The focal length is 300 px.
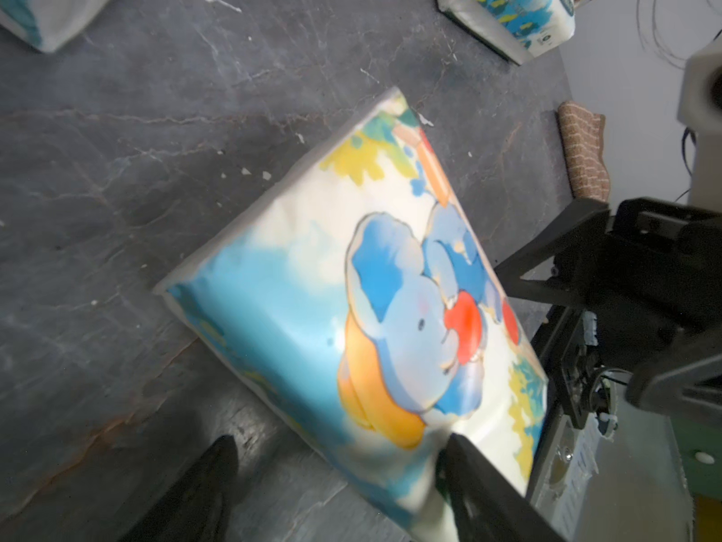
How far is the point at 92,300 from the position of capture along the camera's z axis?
8.5 cm

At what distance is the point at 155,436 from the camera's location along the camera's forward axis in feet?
0.294

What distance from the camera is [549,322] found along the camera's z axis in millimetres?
300

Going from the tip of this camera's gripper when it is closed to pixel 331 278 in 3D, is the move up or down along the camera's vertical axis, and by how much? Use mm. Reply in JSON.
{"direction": "up", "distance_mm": 50}

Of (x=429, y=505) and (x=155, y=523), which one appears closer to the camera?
(x=155, y=523)

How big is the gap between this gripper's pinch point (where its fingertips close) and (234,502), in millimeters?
45

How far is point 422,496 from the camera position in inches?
3.36

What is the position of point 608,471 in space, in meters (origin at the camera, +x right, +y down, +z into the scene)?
(0.263, 0.201, 0.339)

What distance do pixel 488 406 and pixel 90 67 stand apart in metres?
0.166

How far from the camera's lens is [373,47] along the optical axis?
0.617ft

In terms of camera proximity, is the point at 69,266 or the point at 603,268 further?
the point at 603,268

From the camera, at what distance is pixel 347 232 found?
0.075 metres

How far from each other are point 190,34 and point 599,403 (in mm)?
454

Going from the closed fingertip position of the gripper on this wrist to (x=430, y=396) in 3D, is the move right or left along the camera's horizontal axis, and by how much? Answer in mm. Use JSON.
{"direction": "right", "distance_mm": 26}

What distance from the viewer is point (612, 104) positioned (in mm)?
498

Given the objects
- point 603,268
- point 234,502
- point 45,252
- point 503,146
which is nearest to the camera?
point 45,252

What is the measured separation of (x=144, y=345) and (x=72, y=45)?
0.300 feet

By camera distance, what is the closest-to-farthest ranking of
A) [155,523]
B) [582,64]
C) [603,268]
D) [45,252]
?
[155,523] → [45,252] → [603,268] → [582,64]

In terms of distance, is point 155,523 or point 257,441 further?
point 257,441

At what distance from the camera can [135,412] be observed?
87 mm

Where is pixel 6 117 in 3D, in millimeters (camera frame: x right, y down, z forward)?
(-99, -40, 78)

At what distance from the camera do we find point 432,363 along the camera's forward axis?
0.089m

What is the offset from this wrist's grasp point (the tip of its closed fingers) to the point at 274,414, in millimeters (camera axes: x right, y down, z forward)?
(-28, 1, 21)

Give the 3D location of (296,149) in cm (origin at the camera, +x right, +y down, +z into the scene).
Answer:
(-3.1, -5.3, 14.0)

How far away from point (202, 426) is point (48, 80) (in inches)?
4.36

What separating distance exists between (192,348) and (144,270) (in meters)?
0.028

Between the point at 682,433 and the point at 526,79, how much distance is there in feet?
2.116
